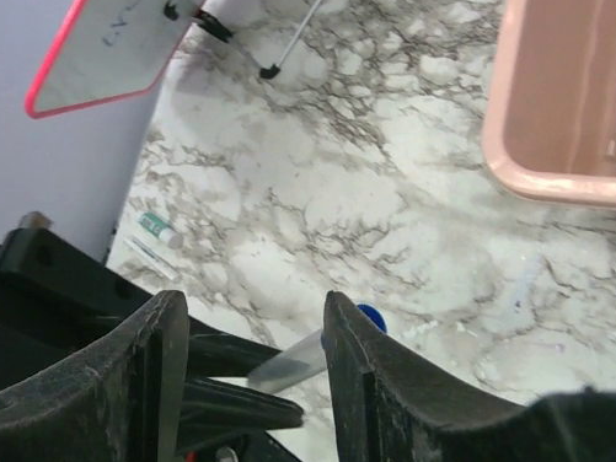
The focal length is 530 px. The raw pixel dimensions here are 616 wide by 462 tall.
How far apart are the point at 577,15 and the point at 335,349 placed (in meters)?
0.28

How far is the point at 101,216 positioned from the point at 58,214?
0.06 meters

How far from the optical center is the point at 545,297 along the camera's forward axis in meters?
0.38

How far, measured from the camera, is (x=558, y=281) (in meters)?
0.38

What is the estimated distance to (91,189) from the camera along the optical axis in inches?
28.46

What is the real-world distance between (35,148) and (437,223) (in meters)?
0.51

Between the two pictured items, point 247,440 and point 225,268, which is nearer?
point 247,440

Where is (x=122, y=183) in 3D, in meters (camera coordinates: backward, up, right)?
(-0.756, 0.069, -0.269)

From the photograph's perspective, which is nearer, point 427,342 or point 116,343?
point 116,343

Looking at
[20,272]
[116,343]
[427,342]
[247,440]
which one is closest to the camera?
[116,343]

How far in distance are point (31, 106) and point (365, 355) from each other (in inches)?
14.61

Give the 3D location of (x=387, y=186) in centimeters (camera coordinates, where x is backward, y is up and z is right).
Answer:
(-46.8, 3.9, 6.8)

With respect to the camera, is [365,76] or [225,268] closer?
[365,76]

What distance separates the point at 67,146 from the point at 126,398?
67.0cm

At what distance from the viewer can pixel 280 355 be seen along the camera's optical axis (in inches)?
8.26

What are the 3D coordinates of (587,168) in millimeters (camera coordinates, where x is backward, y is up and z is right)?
(-350, 39, 177)

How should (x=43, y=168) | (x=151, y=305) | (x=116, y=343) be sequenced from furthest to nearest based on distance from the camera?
(x=43, y=168)
(x=151, y=305)
(x=116, y=343)

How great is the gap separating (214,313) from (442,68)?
13.23 inches

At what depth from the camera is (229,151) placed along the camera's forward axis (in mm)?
598

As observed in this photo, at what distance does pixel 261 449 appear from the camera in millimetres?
512

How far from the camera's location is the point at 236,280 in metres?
0.56

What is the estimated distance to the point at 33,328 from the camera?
0.615 ft

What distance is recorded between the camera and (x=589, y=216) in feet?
1.22
